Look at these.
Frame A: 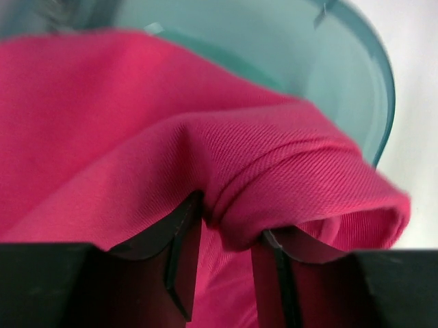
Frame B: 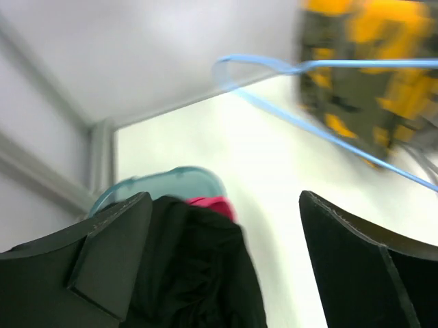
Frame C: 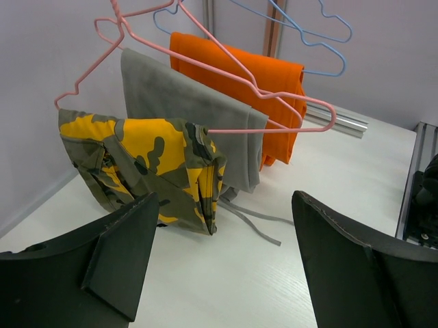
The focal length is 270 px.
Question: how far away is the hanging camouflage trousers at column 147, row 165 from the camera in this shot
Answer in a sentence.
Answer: That's 382 mm.

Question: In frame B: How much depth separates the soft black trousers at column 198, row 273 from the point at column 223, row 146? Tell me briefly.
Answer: About 280 mm.

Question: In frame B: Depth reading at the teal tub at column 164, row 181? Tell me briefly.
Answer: 508 mm, roughly.

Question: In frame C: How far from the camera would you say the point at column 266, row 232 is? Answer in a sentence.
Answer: The depth is 563 mm.

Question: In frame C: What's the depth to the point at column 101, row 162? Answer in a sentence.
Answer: I'd say 399 mm.

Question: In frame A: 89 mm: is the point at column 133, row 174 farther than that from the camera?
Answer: yes

